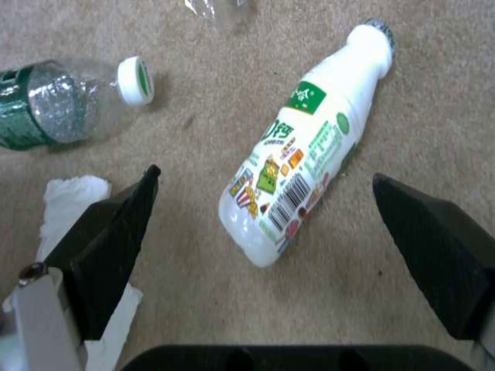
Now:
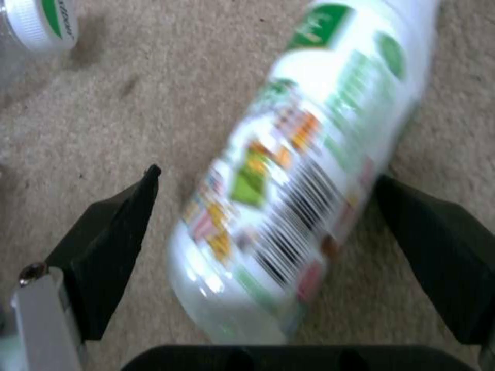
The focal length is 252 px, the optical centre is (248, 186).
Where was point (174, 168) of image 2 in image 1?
[222, 173]
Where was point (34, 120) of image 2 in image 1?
[126, 148]
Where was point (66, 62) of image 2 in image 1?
[144, 107]
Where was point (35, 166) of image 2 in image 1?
[130, 179]
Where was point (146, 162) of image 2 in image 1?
[204, 171]
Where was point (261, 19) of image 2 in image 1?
[274, 73]
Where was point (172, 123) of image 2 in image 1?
[220, 145]
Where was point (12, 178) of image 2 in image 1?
[115, 187]
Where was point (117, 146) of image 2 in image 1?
[184, 162]
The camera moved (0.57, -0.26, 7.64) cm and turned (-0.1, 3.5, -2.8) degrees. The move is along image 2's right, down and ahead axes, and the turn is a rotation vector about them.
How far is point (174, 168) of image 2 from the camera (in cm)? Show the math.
Same point in image 1: (222, 173)
Lens distortion: small
Without the rotation = (222, 173) rotated by (0.1, -3.5, 2.8) degrees = (207, 171)
Disparity in x = 207 - 174 = 33 px
Pixels from centre = 207 - 248 = -41 px
Depth = (focal length × move right - pixels from centre × move ahead) / disparity = (252 × 0.57 - (-41) × 7.64) / 33 = (143.64 - (-313.24)) / 33 = 456.88 / 33 = 13.8 cm
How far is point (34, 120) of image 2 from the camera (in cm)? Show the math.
Same point in image 1: (126, 148)
Lens distortion: small, but non-square pixels can throw off triangulation
Depth by eye ≈ 16.0 cm
